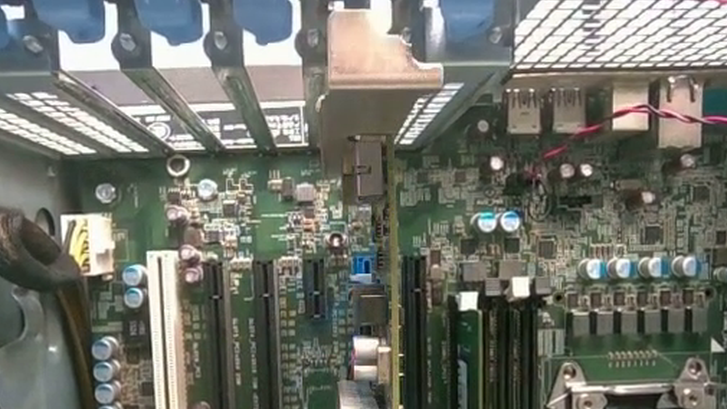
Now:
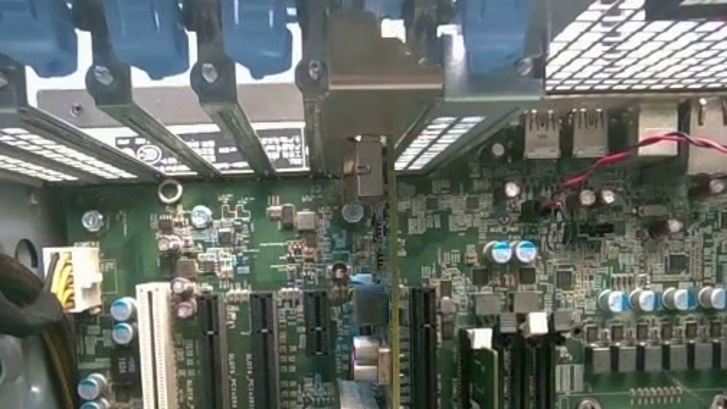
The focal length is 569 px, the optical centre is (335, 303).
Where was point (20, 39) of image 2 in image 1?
[58, 7]
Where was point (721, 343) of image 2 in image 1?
[693, 309]
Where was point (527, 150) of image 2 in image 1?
[510, 126]
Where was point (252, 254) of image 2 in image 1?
[254, 224]
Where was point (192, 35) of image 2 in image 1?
[205, 6]
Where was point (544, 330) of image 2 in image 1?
[527, 293]
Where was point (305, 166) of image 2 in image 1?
[304, 142]
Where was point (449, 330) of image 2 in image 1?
[439, 296]
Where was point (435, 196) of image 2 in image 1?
[425, 171]
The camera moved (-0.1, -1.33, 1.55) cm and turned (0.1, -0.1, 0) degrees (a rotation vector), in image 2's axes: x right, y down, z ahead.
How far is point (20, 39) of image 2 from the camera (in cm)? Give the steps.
Match in image 1: (58, 7)
Lens distortion: small
With the camera's turn undone = (58, 7) rotated by (-0.1, 0.1, 0) degrees = (59, 9)
Shift in x = 59 − 20 = 39 px
Pixels from centre = 59 − 335 = -276 px
Depth = (focal length × move right − pixels from centre × move ahead) / shift = (569 × (-0.1) − (-276) × 1.55) / 39 = (-56.9 − (-427.8)) / 39 = 370.9 / 39 = 9.5 cm
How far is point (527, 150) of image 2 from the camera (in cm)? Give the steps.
Match in image 1: (510, 126)
Lens distortion: small
With the camera's turn undone = (510, 126) rotated by (-0.1, 0.1, 0) degrees = (511, 127)
Shift in y = 127 − 150 = -23 px
Pixels from centre = 127 − 303 = -176 px
Depth = (focal length × move down − pixels from centre × move ahead) / shift = (569 × (-1.33) − (-176) × 1.55) / (-23) = (-756.77 − (-272.8)) / (-23) = -483.97 / (-23) = 21.0 cm
